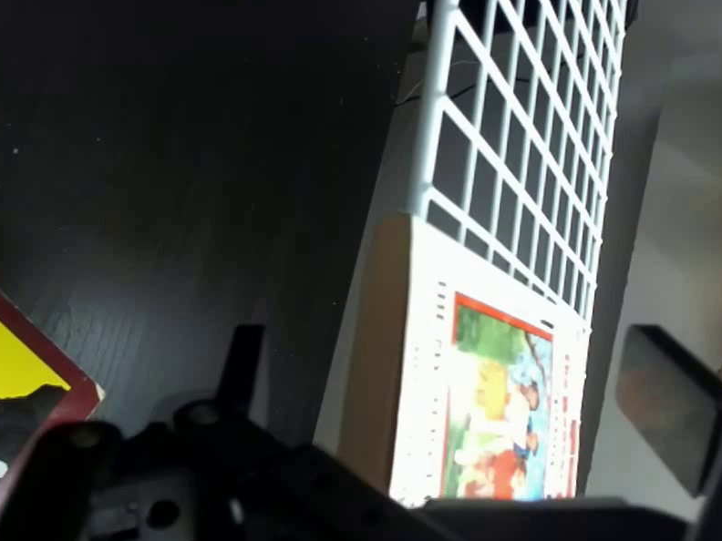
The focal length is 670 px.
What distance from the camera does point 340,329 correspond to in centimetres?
52.5

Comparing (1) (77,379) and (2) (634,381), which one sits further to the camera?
(1) (77,379)

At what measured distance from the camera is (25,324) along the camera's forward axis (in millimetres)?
246

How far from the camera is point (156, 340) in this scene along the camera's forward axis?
1.150ft

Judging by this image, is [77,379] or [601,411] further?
[601,411]

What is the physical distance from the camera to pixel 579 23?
32.7cm

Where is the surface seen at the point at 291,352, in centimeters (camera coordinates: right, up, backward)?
(-4.9, -5.8, -46.4)

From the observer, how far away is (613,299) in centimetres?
69.3

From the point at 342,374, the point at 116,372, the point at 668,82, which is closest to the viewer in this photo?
the point at 116,372

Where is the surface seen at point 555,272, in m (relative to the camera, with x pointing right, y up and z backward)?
(0.091, -0.001, -0.321)

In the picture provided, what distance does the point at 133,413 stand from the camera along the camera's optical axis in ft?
1.109

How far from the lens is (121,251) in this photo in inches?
12.85

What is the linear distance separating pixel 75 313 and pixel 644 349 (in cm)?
24.8

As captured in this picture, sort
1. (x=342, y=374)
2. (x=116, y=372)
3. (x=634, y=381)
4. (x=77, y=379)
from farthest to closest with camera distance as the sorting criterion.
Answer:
(x=342, y=374), (x=116, y=372), (x=77, y=379), (x=634, y=381)

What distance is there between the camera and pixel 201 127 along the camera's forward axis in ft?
1.233

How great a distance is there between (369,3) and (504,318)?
40.8 cm

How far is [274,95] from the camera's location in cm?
43.7

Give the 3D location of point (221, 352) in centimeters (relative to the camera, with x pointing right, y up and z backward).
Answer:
(-8.5, -5.0, -39.8)

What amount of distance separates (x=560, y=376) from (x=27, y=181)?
23.8 cm

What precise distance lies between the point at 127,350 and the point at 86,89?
0.129m

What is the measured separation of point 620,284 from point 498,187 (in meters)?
0.515

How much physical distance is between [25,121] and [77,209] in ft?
0.148

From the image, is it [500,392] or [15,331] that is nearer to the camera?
[500,392]
